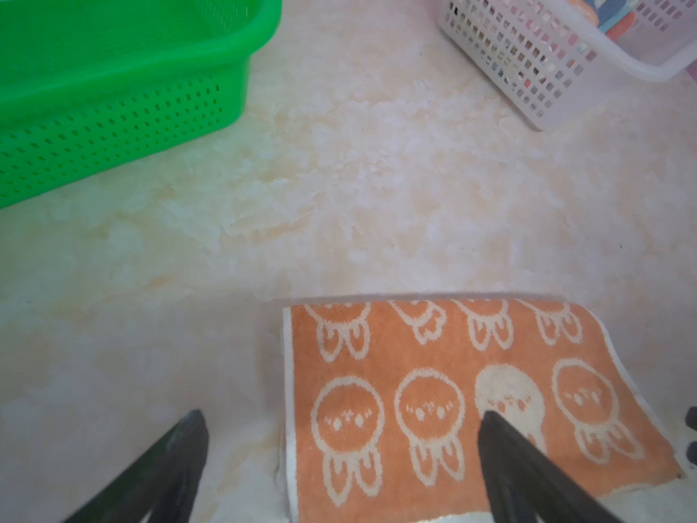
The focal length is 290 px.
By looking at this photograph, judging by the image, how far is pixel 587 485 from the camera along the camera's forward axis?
0.20 m

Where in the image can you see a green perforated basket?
(68, 113)

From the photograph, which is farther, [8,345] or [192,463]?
[8,345]

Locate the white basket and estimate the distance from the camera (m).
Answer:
(520, 68), 0.313 m

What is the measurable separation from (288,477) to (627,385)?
0.851 feet

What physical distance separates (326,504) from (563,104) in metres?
0.39

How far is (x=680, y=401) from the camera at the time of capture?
26.7 centimetres

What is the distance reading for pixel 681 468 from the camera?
0.21 meters

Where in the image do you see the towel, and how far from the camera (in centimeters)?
(452, 399), 21.2 centimeters

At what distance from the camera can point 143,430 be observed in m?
0.18

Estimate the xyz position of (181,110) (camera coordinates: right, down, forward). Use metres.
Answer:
(-0.125, -0.106, 0.217)

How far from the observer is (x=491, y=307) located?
238 mm

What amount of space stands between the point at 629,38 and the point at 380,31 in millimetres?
383

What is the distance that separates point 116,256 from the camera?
21.5 centimetres

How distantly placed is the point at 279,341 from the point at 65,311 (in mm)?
147

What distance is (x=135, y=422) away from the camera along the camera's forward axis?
184mm

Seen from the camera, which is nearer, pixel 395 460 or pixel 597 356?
pixel 395 460

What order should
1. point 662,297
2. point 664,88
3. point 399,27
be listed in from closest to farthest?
point 662,297, point 399,27, point 664,88

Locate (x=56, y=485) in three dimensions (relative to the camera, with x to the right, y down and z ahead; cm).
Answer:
(-17.1, 12.3, 16.7)

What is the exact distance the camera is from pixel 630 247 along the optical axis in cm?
31.6
